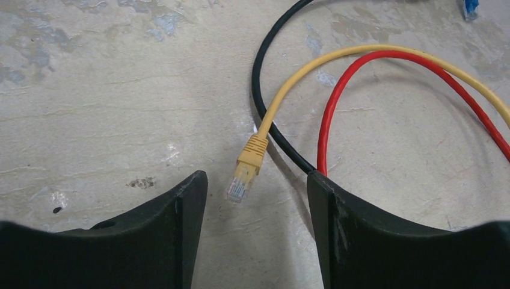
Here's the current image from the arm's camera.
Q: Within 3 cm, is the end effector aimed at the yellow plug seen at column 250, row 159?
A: Yes.
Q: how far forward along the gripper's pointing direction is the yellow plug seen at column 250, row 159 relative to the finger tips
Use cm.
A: 1.7 cm more.
